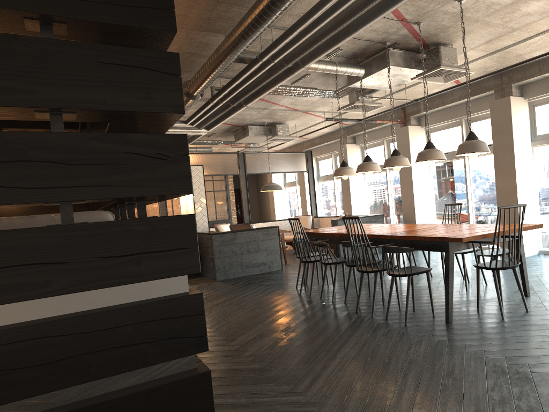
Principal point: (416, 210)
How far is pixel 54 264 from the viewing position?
72.3 inches

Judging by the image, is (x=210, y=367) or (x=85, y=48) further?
(x=210, y=367)

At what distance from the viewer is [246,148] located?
11680 mm

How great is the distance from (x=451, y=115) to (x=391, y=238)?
4.85 metres

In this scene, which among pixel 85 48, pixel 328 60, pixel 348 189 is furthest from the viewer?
pixel 348 189

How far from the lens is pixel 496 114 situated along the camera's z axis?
24.8 ft

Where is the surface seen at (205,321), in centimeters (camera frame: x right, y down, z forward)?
(-103, 54, 218)

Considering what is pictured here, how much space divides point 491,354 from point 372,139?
28.6 feet

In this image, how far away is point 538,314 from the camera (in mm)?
4136

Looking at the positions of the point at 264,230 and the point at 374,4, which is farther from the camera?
the point at 264,230

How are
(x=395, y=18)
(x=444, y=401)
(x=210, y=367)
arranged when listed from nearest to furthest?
1. (x=444, y=401)
2. (x=210, y=367)
3. (x=395, y=18)

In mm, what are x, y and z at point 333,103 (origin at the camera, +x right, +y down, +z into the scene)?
(-1625, -2086, 8725)

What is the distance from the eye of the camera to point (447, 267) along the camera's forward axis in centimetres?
413

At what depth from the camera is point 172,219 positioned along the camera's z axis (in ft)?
6.90

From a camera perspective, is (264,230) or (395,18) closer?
(395,18)

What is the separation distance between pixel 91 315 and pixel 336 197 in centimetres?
1148

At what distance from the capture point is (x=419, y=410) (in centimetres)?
249

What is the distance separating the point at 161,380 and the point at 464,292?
3641 mm

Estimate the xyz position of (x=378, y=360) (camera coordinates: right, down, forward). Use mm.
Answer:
(-276, 1110, 3310)

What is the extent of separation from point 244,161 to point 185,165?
10.6 metres

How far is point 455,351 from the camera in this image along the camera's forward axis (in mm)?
3363

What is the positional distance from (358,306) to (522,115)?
447 cm

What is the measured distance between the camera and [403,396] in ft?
8.77
